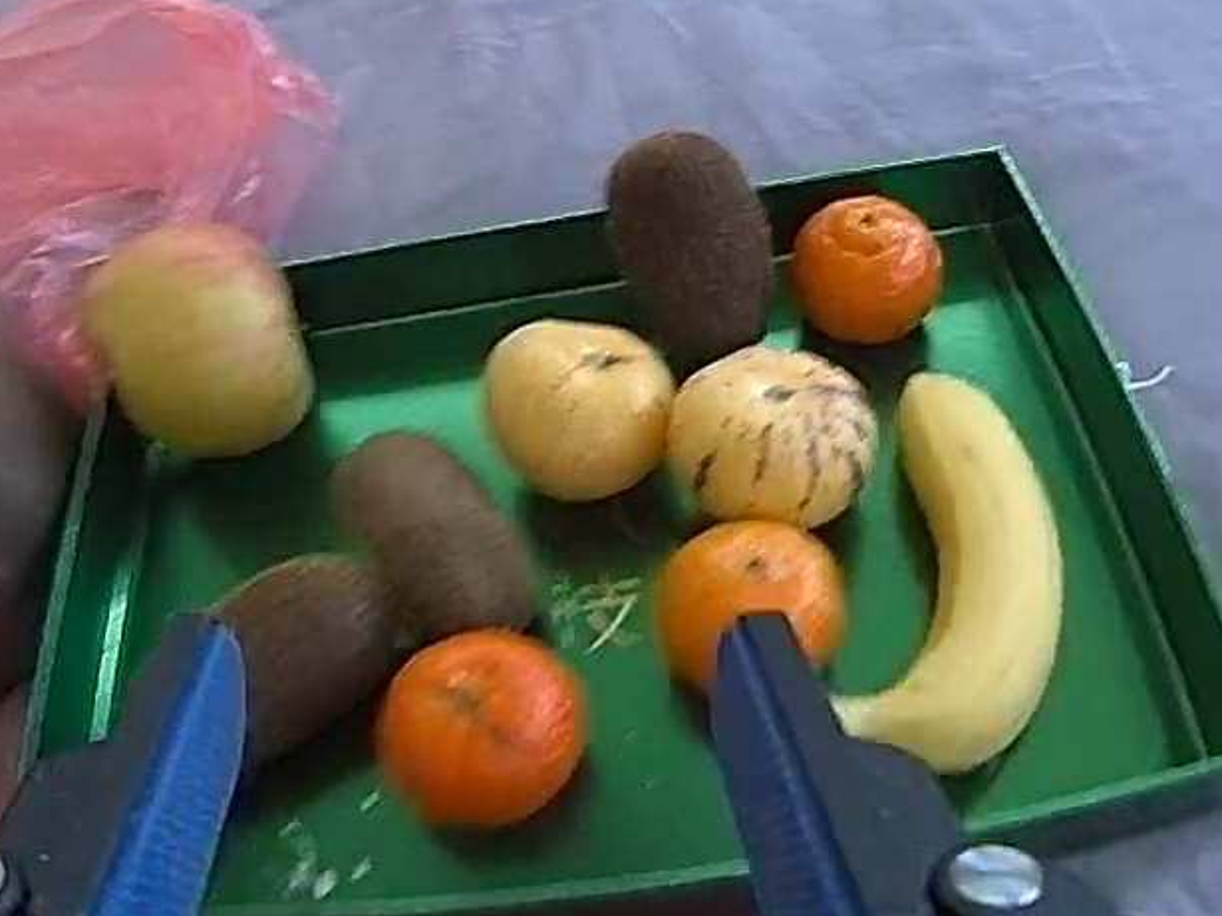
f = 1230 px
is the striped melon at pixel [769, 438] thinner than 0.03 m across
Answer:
No
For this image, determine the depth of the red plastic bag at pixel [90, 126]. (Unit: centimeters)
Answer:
Around 47.9 cm
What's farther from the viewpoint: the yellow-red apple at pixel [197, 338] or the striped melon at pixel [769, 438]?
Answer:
The yellow-red apple
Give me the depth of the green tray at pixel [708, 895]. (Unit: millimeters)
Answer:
Around 233 mm
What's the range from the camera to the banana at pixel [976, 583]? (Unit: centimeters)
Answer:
Around 26.7 cm
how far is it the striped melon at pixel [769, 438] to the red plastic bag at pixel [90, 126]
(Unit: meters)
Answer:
Around 0.314 m
